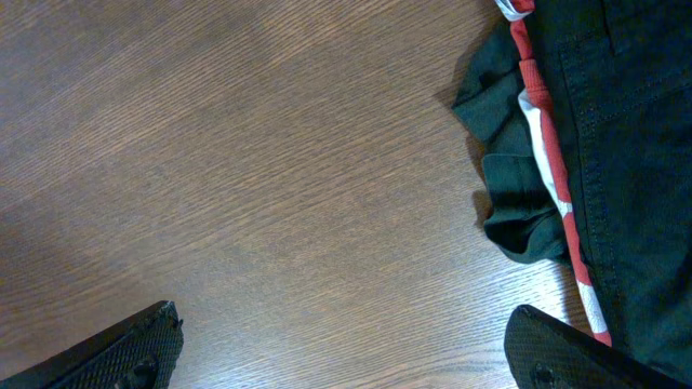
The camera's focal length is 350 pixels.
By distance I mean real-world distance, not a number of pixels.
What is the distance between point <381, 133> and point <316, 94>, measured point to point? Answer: 5.5 cm
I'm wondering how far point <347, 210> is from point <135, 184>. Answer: 17.3 cm
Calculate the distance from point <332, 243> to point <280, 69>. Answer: 13.5 cm
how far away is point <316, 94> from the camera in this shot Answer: 25.5 cm
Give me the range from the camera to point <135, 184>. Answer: 28.2 cm
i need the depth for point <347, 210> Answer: 26.5 cm
